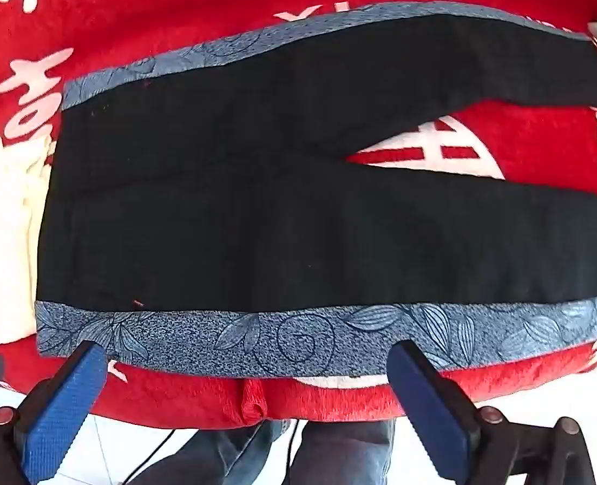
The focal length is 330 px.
- Tell me which of point [402, 327] and point [28, 314] sits nearer to the lens.
= point [402, 327]
- Of point [164, 21] and point [90, 335], which one is farther from the camera?
= point [164, 21]
- Camera distance of point [277, 113]? Give it in cm. A rough figure will do.
= 29
- How far is point [76, 256] from me, looking through this camera? Give it in cm. A rough figure will do.
= 26
- Guess how far point [377, 265] is from the lens. Give it in cm. A rough figure will do.
= 24
